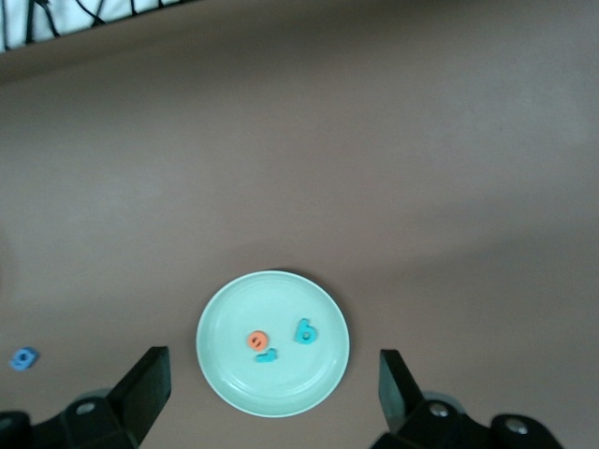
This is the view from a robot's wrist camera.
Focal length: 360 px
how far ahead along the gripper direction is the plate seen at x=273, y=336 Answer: 31.5 cm
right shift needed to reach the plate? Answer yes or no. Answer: no
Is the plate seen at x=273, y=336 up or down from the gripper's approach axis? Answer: down
